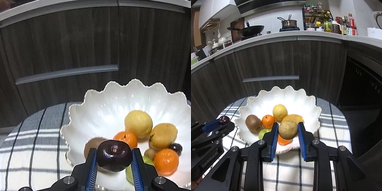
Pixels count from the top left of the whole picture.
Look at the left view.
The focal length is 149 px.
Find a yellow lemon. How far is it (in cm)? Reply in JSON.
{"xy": [138, 124], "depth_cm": 27.9}
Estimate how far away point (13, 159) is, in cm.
27.0
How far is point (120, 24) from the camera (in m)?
0.609
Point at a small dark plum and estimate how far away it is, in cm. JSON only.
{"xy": [176, 148], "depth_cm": 25.9}
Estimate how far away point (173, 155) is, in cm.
23.4
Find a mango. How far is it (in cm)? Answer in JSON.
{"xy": [163, 136], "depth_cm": 26.9}
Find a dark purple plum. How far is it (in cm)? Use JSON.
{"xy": [114, 156], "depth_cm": 10.7}
